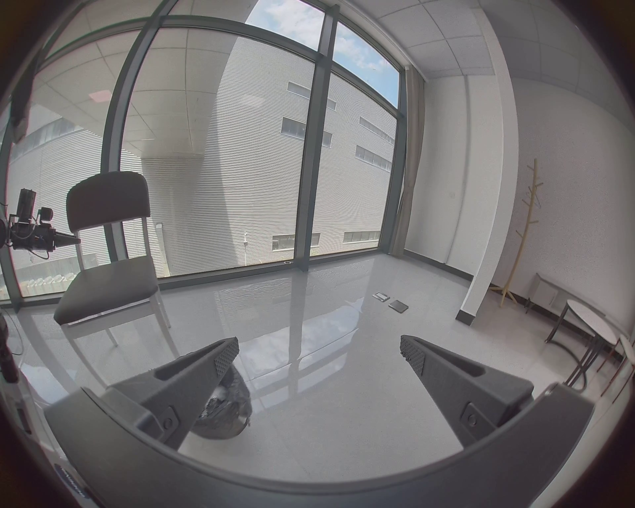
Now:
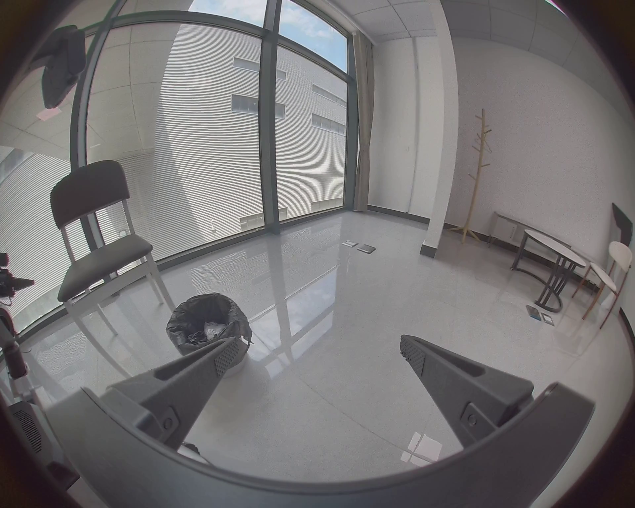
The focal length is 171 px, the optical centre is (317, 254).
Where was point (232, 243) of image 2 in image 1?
[256, 271]
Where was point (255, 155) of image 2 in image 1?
[296, 181]
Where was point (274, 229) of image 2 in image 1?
[302, 264]
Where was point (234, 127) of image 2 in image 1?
[280, 149]
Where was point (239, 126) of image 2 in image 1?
[286, 149]
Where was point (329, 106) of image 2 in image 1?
[374, 140]
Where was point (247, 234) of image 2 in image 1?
[273, 267]
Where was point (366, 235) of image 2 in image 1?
[397, 282]
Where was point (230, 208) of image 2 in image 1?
[260, 234]
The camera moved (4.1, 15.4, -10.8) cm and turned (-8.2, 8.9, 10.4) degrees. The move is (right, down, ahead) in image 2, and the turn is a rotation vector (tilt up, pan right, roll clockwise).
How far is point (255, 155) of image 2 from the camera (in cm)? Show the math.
Match in image 1: (296, 181)
Lens distortion: too large to triangulate
Estimated depth ≈ 141.5 cm
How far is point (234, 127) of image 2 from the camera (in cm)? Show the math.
Match in image 1: (280, 149)
Lens distortion: too large to triangulate
Estimated depth ≈ 116.5 cm
